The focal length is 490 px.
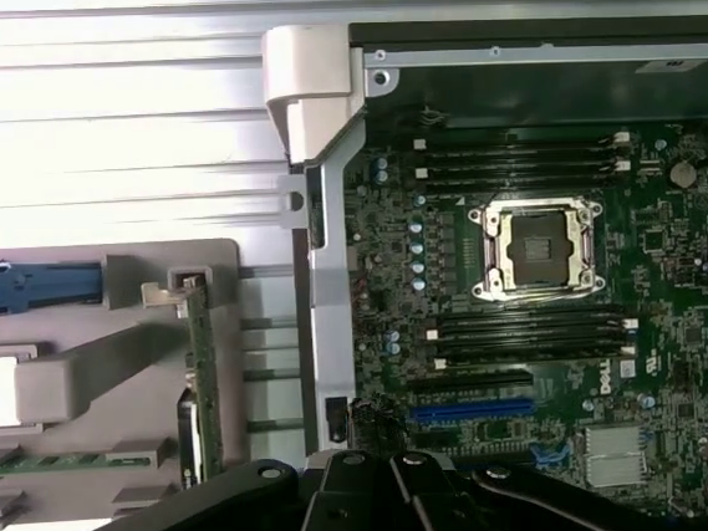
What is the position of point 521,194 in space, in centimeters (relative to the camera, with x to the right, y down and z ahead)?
(12.4, -5.2, 36.3)

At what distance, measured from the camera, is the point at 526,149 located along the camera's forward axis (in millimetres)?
361

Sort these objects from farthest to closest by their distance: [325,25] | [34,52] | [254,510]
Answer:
[34,52]
[325,25]
[254,510]

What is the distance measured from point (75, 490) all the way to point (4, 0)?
369 mm

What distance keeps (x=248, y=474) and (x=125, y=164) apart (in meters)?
0.331

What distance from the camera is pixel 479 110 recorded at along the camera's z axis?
314 millimetres

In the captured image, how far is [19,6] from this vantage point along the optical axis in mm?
362

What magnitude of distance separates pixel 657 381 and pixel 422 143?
256 mm

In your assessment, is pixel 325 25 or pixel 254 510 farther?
pixel 325 25

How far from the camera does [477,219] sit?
0.362m

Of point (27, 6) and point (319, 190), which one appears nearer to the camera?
point (319, 190)

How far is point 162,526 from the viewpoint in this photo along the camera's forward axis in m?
0.080

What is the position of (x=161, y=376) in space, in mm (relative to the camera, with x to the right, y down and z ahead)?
(-146, 84, 366)

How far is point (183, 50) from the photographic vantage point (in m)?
0.367

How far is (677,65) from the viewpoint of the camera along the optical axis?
252 mm

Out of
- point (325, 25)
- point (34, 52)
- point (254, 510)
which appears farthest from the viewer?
point (34, 52)

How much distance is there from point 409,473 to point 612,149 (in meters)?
0.336

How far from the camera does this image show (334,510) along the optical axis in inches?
3.35

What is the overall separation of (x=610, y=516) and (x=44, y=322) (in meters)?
0.390

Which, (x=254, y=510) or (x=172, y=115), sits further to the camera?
(x=172, y=115)

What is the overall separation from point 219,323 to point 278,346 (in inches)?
1.86

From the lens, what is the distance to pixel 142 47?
365 millimetres

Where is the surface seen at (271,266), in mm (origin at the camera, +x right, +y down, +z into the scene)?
(-63, 1, 375)
